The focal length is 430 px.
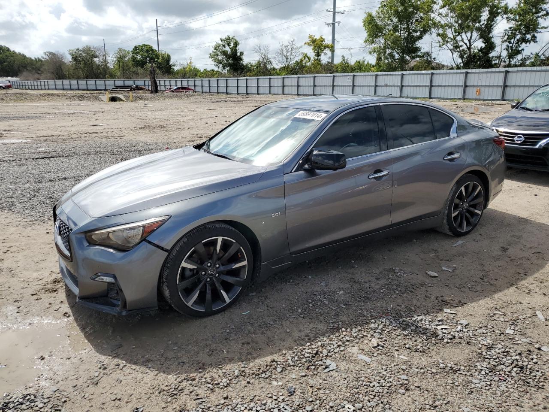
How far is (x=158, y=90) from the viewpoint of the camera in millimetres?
55594

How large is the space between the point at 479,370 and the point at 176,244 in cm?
226

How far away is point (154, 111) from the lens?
2539cm

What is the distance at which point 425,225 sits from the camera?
4.79 meters

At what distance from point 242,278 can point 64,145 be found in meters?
10.5

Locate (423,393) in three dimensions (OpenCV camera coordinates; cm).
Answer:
(92, 116, 267)

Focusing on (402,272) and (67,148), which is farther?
(67,148)

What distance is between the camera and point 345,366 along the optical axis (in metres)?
2.92

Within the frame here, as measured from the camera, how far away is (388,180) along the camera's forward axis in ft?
14.0

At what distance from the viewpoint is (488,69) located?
31.6 meters

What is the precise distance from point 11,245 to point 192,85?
62408mm

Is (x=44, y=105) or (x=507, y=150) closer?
(x=507, y=150)

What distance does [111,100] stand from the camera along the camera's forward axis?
4012cm

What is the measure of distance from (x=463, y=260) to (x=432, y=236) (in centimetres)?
67

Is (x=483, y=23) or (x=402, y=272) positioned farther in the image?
(x=483, y=23)

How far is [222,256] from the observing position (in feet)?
11.2

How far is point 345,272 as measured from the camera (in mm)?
4297

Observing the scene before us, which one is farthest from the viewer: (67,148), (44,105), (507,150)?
(44,105)

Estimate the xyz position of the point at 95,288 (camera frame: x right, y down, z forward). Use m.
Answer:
(-1.30, 0.60, 3.13)

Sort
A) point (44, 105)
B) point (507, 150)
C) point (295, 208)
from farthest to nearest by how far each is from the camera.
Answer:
point (44, 105), point (507, 150), point (295, 208)

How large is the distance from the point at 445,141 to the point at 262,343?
3092 millimetres

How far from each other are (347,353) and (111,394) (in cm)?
158

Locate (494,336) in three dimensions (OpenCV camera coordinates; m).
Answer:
(1.66, 0.98, 3.25)
